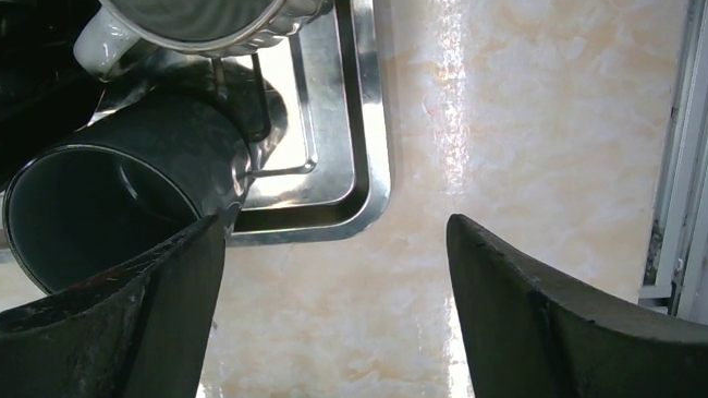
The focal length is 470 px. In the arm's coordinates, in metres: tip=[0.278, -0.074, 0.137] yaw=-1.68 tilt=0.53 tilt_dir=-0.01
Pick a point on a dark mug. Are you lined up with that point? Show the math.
Dark mug: pixel (156, 146)
Going straight down, the gripper lands at: (351, 120)
Error right in the picture ≈ -0.079 m
Error up in the picture ≈ 0.006 m, after correcting for the viewing angle (in raw pixels, the point is below the landing spot)
Picture right, in the arm's axes = (cos(yaw), sin(yaw)) = (cos(-1.68), sin(-1.68)) = (-0.109, -0.994)
Picture up, in the arm's axes = (-sin(yaw), cos(yaw)) = (0.994, -0.109)
Move = error right * picture right + error up * picture up = -0.079 * (-0.109, -0.994) + 0.006 * (0.994, -0.109) = (0.015, 0.078) m
Target = tip + move = (0.278, -0.074) + (0.015, 0.078) = (0.293, 0.004) m
Distance to move = sqrt(0.015^2 + 0.078^2) = 0.079 m
Lined up (within 0.02 m)? 0.079 >= 0.02, so no
